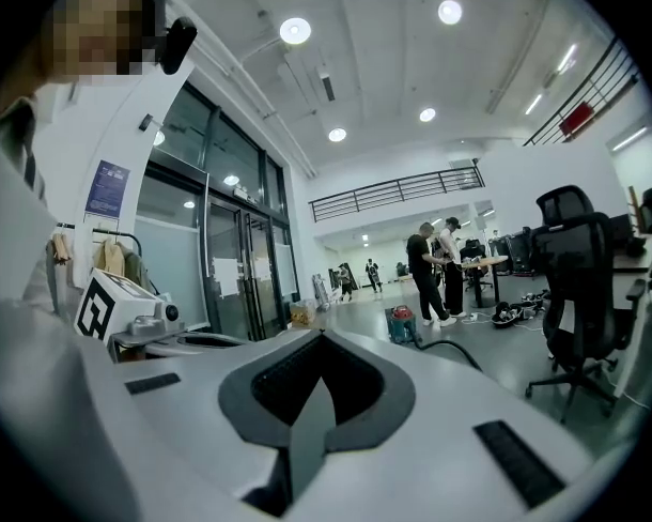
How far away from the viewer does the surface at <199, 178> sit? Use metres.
Approximately 1.728 metres
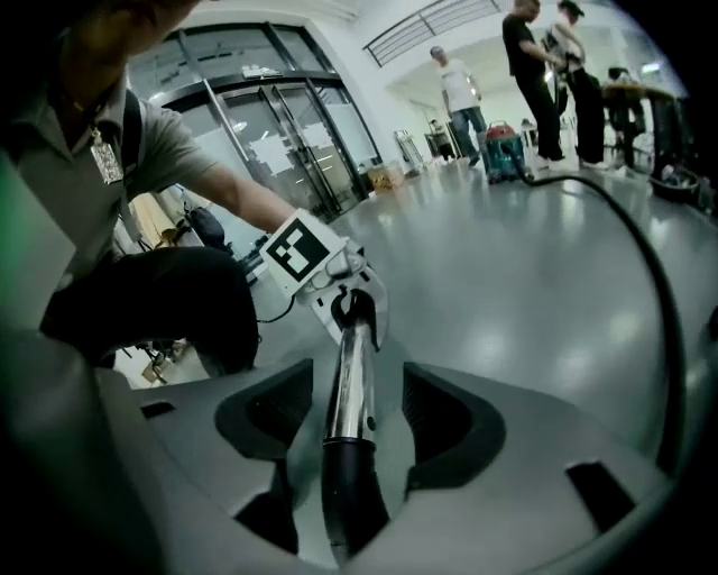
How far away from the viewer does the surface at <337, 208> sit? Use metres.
Approximately 2.665 metres
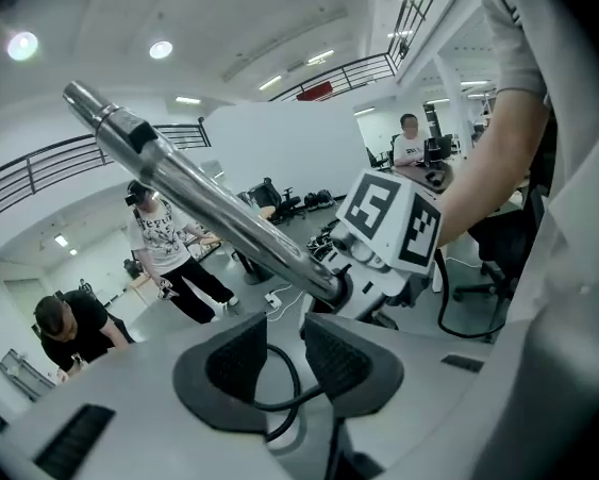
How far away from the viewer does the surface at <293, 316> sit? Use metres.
Approximately 1.318 metres
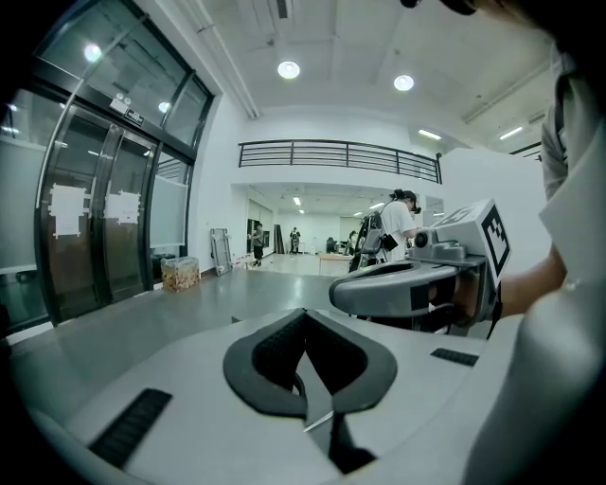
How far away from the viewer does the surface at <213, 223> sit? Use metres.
Approximately 3.097 metres
